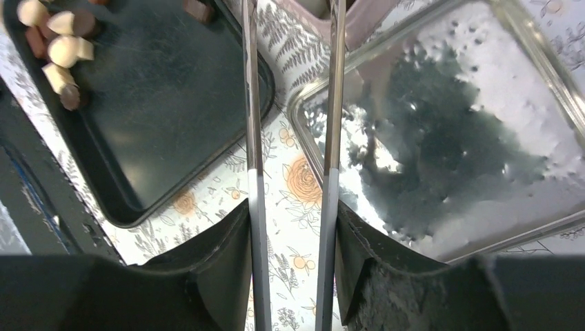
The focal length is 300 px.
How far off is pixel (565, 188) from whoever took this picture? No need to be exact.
Pixel (565, 188) sits about 0.21 metres away.

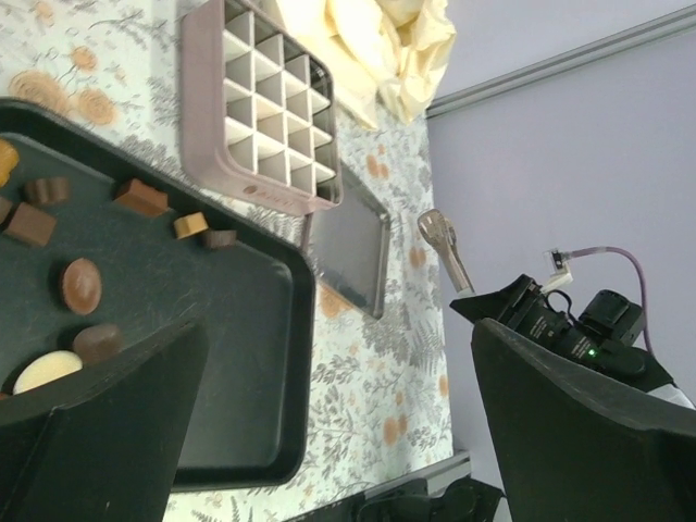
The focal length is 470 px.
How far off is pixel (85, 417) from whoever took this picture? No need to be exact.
Pixel (85, 417) sits about 0.08 metres away.

